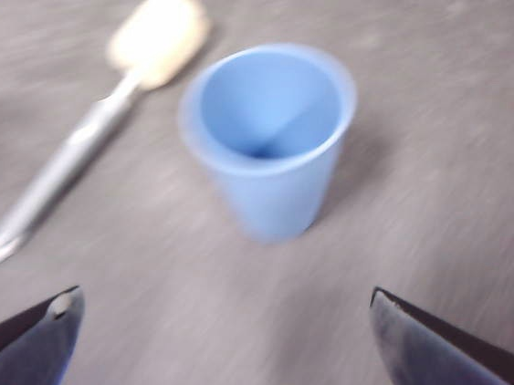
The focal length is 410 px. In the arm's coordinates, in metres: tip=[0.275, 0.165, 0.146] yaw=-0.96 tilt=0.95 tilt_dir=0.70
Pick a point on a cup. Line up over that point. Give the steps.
Cup: at (269, 137)
Going straight down, the gripper lands at: (252, 381)
Offset right in the picture ≈ 0.018 m
Offset up in the picture ≈ 0.141 m
Picture right, in the arm's axes = (cos(yaw), sin(yaw)) = (cos(-0.96), sin(-0.96)) = (0.574, -0.819)
Picture up, in the arm's axes = (-sin(yaw), cos(yaw)) = (0.819, 0.574)
Move = offset right * picture right + offset up * picture up = 0.018 * (0.574, -0.819) + 0.141 * (0.819, 0.574) = (0.126, 0.066) m
Goal = tip + move = (0.275, 0.165) + (0.126, 0.066) = (0.401, 0.231) m
Distance to move = sqrt(0.126^2 + 0.066^2) = 0.142 m
Lined up to begin with (within 0.02 m)? 0.142 >= 0.02, so no
